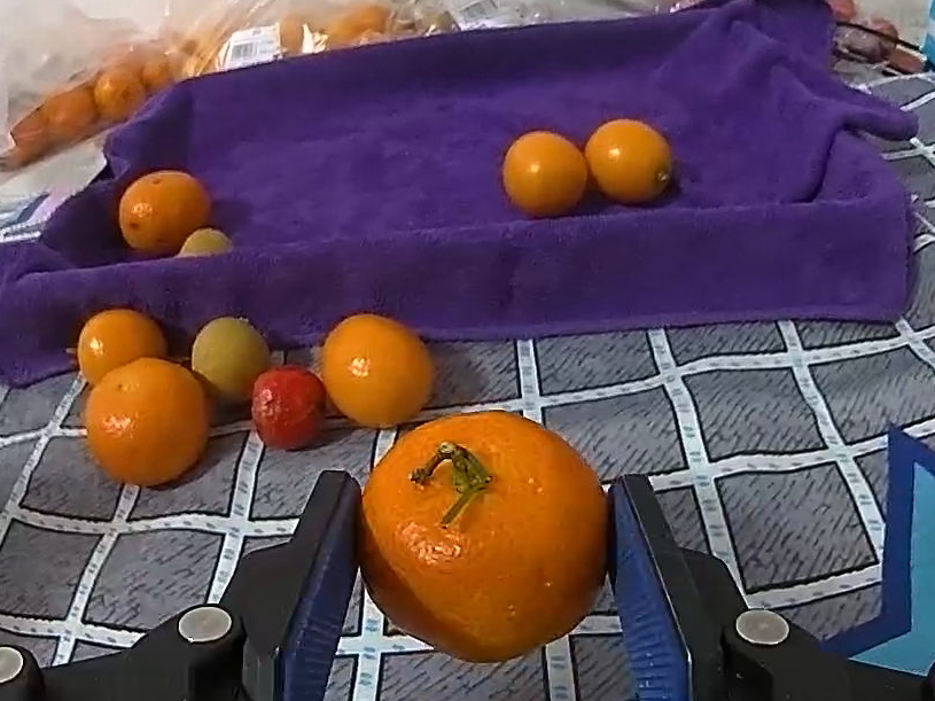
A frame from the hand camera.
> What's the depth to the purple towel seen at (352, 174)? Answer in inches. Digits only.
12.7
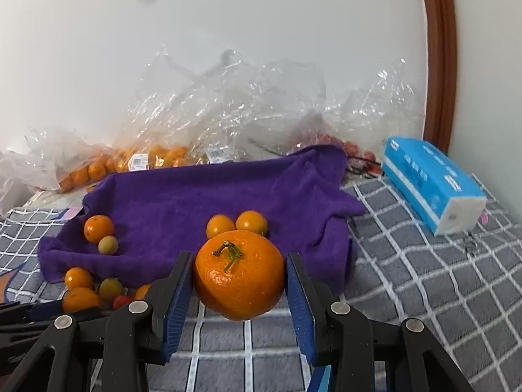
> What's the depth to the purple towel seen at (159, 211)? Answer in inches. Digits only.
13.9
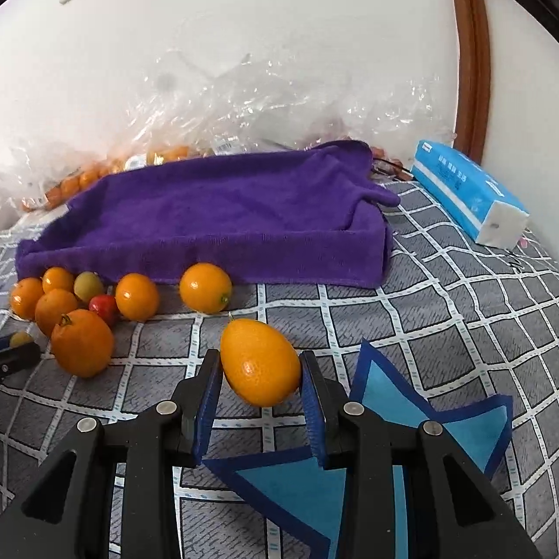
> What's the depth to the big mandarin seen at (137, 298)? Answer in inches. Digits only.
6.4
